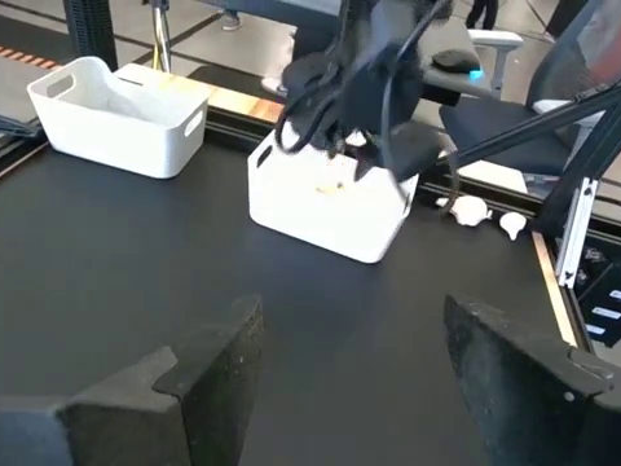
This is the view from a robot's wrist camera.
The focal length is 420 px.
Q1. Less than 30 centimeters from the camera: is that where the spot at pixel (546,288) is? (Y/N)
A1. N

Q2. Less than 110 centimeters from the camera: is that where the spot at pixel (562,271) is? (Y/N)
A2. Y

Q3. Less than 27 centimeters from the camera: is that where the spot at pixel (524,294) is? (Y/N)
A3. N

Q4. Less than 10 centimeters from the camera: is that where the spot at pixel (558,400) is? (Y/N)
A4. Y

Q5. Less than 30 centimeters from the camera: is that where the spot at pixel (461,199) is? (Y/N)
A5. N

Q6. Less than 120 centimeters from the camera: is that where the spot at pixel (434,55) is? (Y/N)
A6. Y

